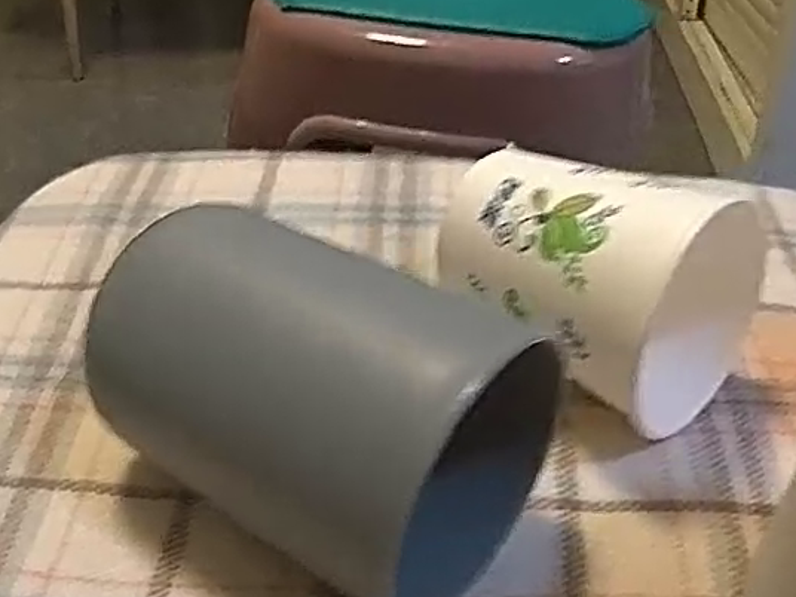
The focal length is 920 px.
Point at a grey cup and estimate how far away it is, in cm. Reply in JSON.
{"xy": [367, 415], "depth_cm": 17.3}
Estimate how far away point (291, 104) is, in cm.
67.0
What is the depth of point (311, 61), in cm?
64.6
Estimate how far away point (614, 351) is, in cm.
22.7
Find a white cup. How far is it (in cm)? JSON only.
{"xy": [640, 273], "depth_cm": 21.9}
